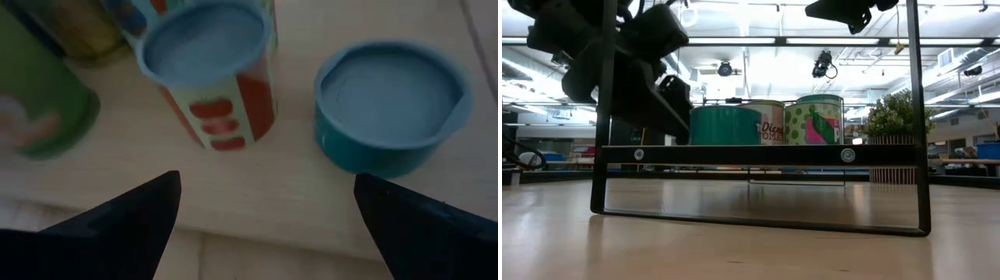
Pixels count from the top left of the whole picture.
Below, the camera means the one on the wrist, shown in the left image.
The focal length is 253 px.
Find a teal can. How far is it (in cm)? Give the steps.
Location: (389, 101)
Edge pixels: (327, 155), (437, 54)
Apparent span = √((437 - 327)² + (155 - 54)²) = 149 px
Real span ≈ 7.3 cm
Distance = focal length · real span / apparent span = 253 · 7.3 / 149 = 12.4 cm
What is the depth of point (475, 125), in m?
0.131
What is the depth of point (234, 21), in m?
0.132
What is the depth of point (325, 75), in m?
0.129
